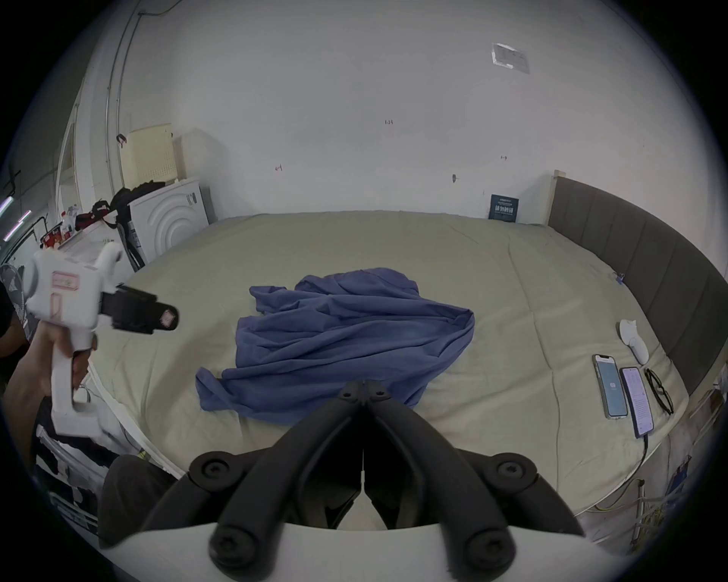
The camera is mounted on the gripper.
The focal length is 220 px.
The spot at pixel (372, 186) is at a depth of 105.1cm.
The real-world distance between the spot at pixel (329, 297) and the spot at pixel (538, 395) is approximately 37.0cm.
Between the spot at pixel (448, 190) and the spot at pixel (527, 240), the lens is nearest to the spot at pixel (527, 240).
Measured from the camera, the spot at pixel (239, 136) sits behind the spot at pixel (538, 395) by 72.9cm.
